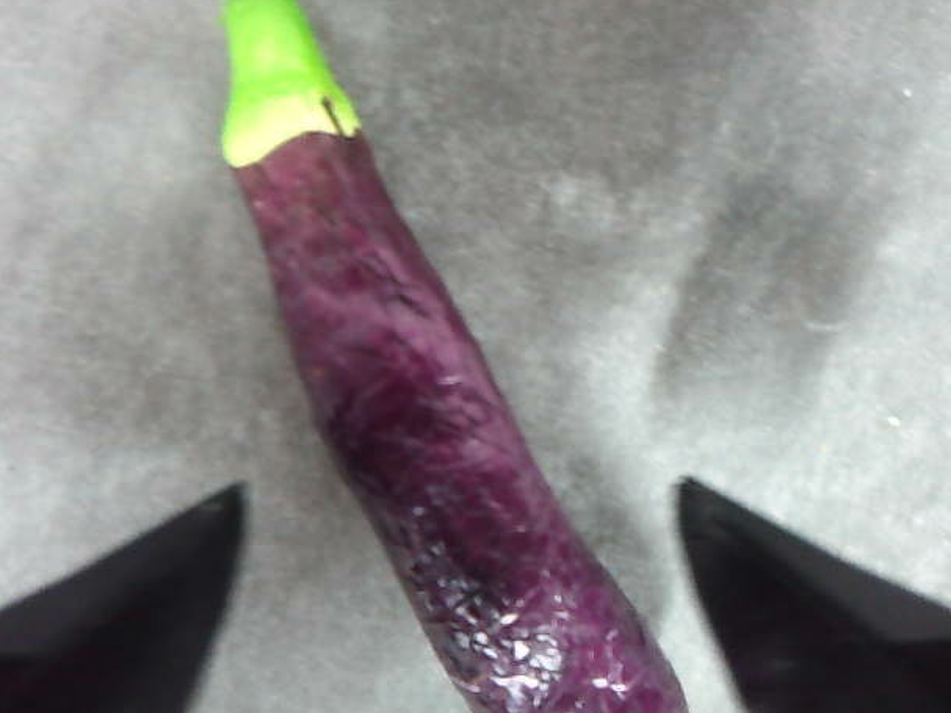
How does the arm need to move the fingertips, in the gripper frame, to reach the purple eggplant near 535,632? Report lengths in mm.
13 millimetres to the right / 17 millimetres down / 15 millimetres back

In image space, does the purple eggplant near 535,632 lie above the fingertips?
no

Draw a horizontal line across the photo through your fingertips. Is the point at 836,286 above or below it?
above

